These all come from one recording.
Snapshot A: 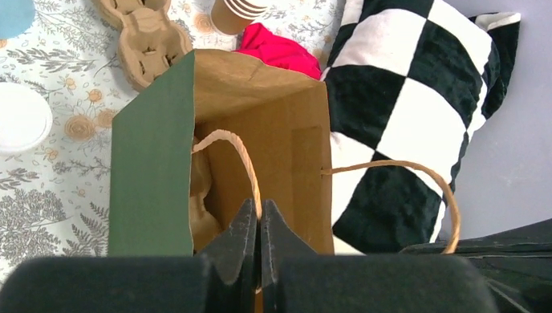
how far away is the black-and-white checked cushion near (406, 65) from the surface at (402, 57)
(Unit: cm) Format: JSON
{"answer_cm": 1.9}
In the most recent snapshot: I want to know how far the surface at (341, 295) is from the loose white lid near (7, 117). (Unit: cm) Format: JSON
{"answer_cm": 53.5}
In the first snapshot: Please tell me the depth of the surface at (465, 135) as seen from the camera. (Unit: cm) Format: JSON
{"answer_cm": 61.8}
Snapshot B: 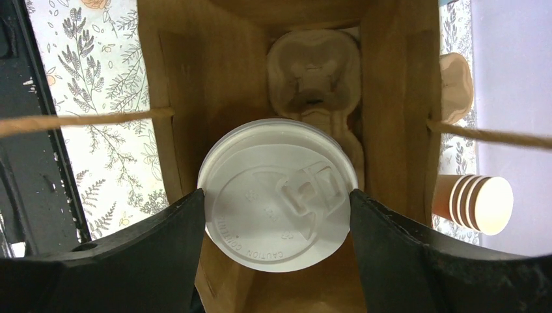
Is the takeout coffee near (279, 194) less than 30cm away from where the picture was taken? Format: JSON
{"answer": true}
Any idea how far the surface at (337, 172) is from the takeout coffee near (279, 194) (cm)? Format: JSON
{"answer_cm": 3.2}
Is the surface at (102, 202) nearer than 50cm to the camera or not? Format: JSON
{"answer": true}
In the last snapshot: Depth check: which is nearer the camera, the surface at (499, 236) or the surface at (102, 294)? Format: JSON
{"answer": "surface at (102, 294)"}
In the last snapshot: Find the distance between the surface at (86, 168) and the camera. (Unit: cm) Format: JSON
{"answer_cm": 31.7}
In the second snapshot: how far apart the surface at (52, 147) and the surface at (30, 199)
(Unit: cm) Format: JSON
{"answer_cm": 5.9}
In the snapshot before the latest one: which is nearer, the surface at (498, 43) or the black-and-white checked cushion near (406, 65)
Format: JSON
{"answer": "black-and-white checked cushion near (406, 65)"}
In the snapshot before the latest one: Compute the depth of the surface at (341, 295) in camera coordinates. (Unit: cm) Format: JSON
{"answer_cm": 3.2}
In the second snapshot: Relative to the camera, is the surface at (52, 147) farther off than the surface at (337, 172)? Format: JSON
{"answer": true}
